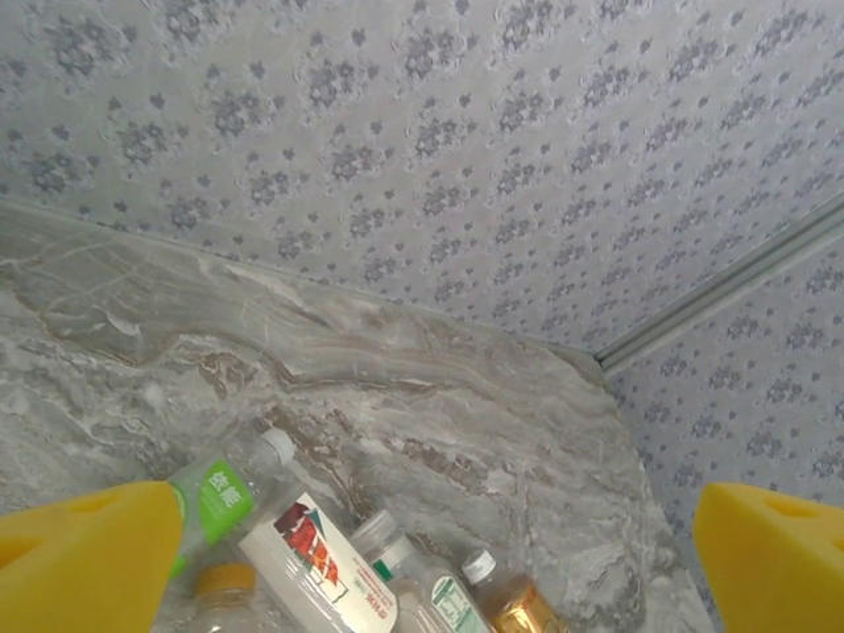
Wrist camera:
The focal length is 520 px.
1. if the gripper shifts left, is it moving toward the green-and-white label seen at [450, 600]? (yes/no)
No.
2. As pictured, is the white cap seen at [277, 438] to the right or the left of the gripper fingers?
left
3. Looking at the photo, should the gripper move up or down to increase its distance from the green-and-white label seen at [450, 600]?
up
